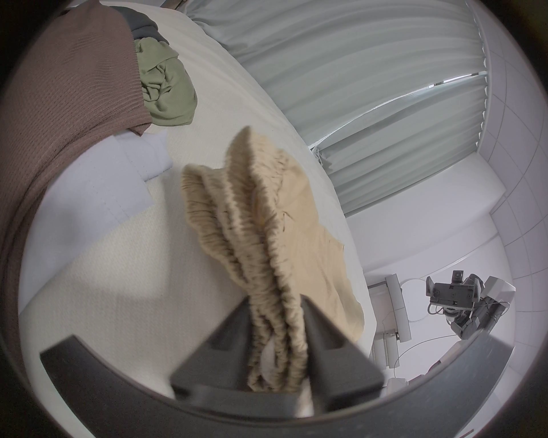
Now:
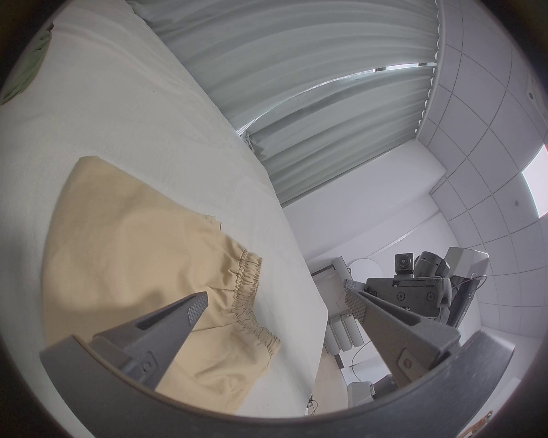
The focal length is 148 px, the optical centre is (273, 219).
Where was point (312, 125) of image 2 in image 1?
[378, 141]
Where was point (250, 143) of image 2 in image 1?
[319, 157]
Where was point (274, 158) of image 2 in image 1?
[341, 171]
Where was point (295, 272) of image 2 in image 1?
[360, 282]
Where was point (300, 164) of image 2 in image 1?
[364, 177]
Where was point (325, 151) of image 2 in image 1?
[390, 166]
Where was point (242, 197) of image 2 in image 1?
[330, 217]
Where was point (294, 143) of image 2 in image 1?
[360, 158]
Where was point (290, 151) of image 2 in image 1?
[356, 165]
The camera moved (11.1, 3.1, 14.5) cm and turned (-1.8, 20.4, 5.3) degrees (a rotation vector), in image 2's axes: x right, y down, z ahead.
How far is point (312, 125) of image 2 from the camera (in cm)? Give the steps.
Match in image 1: (378, 141)
Lens distortion: too large to triangulate
Estimated depth ≈ 121.3 cm
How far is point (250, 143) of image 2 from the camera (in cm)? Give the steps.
Match in image 1: (319, 157)
Lens distortion: too large to triangulate
Estimated depth ≈ 122.4 cm
